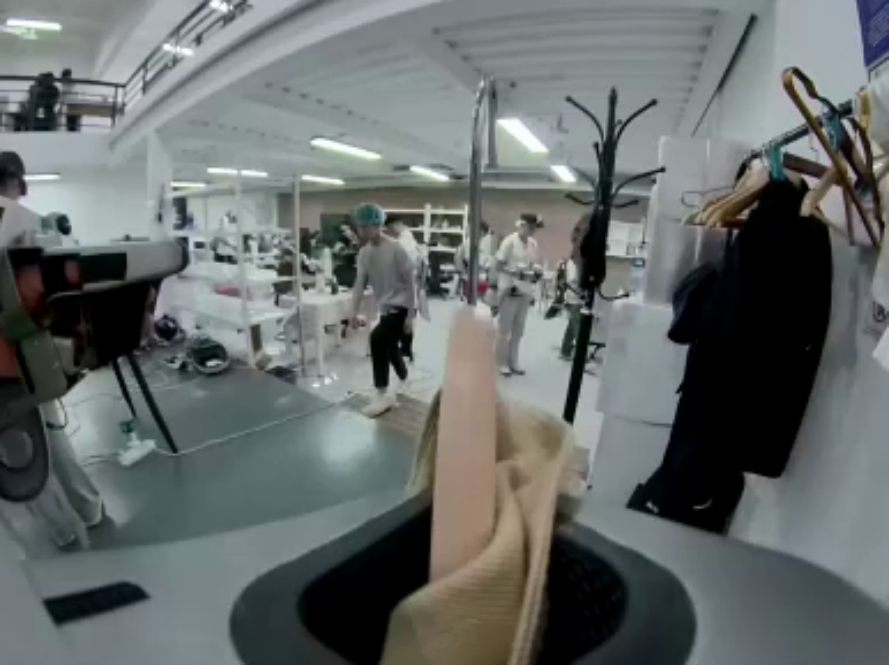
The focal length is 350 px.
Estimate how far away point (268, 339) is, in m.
3.283
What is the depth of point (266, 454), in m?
1.657
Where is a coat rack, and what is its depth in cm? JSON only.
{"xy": [597, 251], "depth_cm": 115.9}
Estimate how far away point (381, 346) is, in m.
2.684
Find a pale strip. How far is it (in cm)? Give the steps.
Position in the image: (466, 433)
Edge pixels: (439, 443), (497, 446)
Span in the image = √((497 - 439)² + (446 - 443)²) = 58 px
True span ≈ 1.4 cm
Depth = focal length × true span / span in the image = 350 × 1.4 / 58 = 8.4 cm
